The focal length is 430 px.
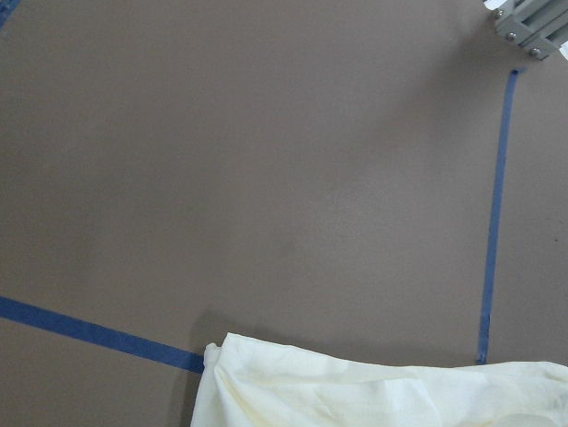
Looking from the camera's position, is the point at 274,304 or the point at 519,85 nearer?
the point at 274,304

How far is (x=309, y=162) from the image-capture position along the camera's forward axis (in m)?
0.317

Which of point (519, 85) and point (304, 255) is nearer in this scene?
point (304, 255)

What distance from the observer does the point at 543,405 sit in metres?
0.333

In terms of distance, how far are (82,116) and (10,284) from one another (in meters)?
0.107

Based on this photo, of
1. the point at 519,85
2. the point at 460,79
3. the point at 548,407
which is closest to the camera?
the point at 548,407

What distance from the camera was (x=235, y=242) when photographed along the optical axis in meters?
0.281

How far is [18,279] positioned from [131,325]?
0.065 meters

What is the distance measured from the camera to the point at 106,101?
0.275 m

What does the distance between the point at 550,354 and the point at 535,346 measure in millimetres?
18

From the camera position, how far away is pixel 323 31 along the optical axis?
35.3 cm

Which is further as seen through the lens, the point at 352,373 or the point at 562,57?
the point at 562,57

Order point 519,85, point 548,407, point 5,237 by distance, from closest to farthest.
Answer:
point 5,237 → point 548,407 → point 519,85

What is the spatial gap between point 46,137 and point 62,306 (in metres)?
0.101

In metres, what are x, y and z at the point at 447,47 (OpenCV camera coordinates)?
(0.154, -0.157, 0.402)

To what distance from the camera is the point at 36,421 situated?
21.9cm

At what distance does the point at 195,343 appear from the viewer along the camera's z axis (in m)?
0.256

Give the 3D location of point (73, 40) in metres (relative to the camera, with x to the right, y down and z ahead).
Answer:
(-0.136, -0.111, 0.277)

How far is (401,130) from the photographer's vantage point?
357 millimetres

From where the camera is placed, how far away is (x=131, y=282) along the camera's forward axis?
0.829 ft

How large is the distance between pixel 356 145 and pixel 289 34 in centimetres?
10.3

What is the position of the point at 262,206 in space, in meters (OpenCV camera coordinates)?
(-0.015, -0.005, 0.295)

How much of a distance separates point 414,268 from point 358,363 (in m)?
0.087
